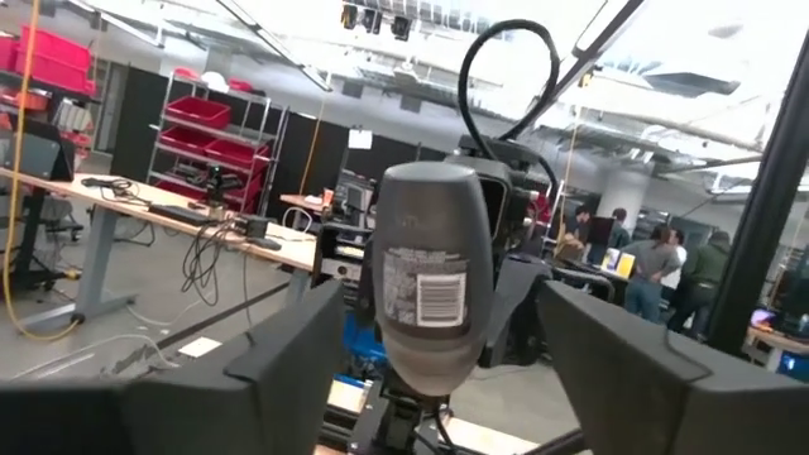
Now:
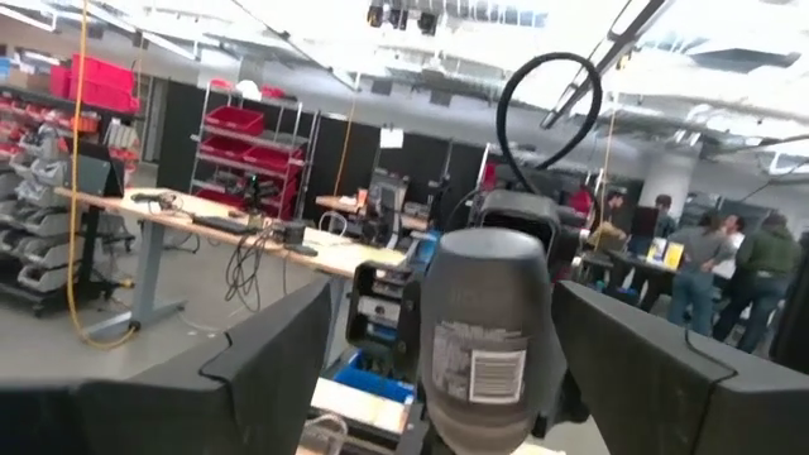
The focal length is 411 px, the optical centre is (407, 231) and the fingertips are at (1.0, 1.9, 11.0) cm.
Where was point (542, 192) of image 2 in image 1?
[500, 159]
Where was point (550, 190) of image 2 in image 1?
[508, 159]
